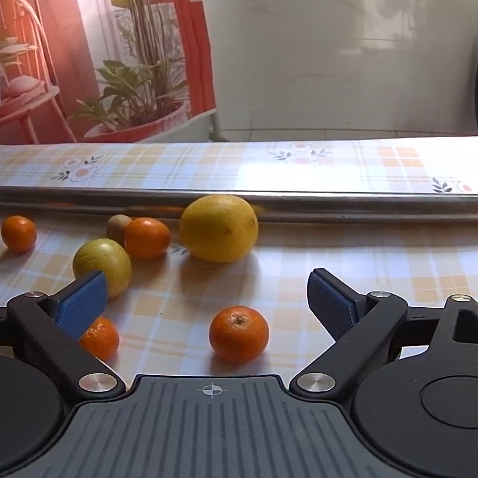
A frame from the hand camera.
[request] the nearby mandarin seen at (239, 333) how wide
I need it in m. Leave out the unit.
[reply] 0.038
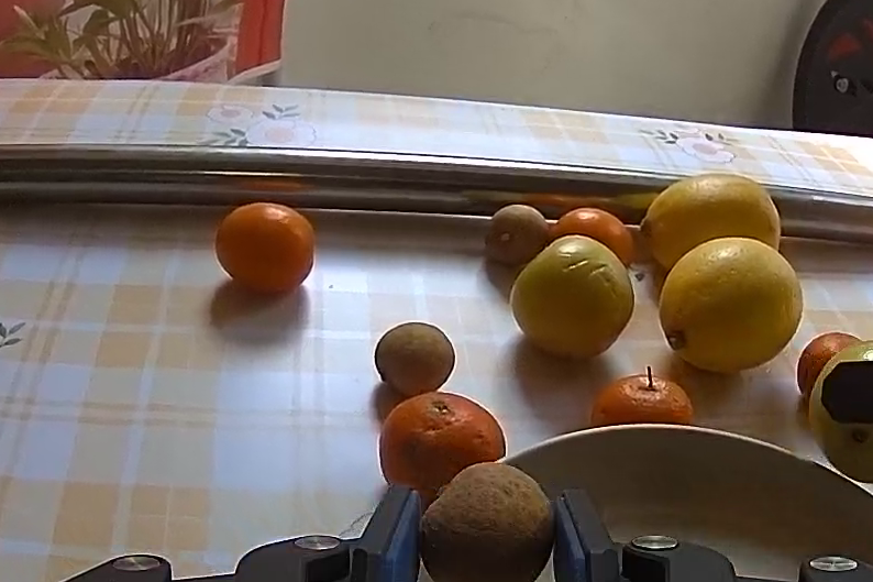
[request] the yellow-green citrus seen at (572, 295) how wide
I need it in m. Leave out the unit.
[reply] 0.047
